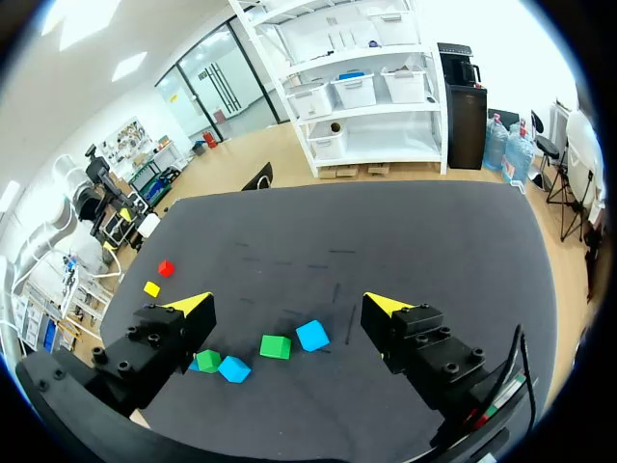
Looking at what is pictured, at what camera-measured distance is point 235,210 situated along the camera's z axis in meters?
0.537

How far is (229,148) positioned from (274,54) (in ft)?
8.502

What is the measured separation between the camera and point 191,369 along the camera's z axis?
260mm

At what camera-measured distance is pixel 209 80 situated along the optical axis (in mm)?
3115

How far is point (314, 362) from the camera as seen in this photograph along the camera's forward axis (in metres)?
0.224

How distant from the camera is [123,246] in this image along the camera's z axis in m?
2.852

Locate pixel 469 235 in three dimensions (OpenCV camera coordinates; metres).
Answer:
(0.286, 0.018, 0.242)

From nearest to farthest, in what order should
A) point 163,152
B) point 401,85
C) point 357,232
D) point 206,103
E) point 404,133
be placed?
point 357,232 < point 401,85 < point 404,133 < point 206,103 < point 163,152

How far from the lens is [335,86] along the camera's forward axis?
112.3 centimetres

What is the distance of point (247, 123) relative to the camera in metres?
3.858

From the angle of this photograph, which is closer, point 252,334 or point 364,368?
point 364,368

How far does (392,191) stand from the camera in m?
0.374

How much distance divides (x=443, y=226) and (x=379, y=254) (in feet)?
0.420

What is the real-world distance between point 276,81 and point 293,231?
4.411ft

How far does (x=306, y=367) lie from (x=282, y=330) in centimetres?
6.9

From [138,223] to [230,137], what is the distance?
117.75 inches

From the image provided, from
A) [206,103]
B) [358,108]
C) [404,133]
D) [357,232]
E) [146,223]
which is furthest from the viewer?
[206,103]

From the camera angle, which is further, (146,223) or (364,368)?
(146,223)

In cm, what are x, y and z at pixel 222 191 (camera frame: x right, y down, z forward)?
(-93.8, -42.7, 249.3)

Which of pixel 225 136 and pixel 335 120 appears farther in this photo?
pixel 225 136

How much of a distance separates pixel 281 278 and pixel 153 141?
5.120 meters

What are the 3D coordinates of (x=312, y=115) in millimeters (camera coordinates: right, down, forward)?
(129, -792, 1324)

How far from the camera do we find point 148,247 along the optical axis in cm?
62.3
